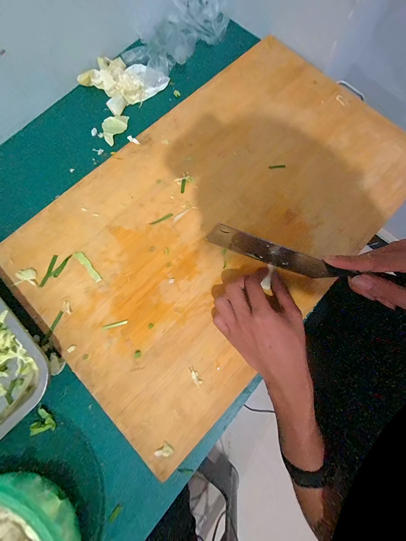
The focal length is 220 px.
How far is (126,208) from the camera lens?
1.146 ft

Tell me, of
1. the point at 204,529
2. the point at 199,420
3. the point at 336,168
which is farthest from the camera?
the point at 204,529

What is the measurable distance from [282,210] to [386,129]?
0.257 meters

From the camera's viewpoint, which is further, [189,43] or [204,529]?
[204,529]

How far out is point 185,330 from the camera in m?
0.327

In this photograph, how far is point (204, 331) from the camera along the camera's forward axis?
326mm

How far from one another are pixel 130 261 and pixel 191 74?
395mm

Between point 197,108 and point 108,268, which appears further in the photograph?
point 197,108

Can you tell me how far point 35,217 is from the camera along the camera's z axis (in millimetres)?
356

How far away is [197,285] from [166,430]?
190 millimetres

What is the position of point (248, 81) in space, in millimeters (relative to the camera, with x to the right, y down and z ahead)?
(88, -367, 375)

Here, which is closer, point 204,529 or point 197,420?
point 197,420

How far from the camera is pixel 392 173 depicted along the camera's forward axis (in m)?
0.340

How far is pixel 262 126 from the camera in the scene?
361mm

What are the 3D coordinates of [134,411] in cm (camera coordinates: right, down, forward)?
(-9.0, 18.3, 31.5)

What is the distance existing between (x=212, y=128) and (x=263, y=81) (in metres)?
0.144

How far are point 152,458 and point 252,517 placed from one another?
0.905m

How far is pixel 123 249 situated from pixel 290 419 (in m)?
0.325

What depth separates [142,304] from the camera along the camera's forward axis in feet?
1.092

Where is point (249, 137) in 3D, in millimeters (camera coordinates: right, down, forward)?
(83, -240, 358)

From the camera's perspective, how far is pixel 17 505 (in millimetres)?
260

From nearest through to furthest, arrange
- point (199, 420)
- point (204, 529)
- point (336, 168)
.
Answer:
point (199, 420) → point (336, 168) → point (204, 529)

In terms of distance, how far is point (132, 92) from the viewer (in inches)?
14.98
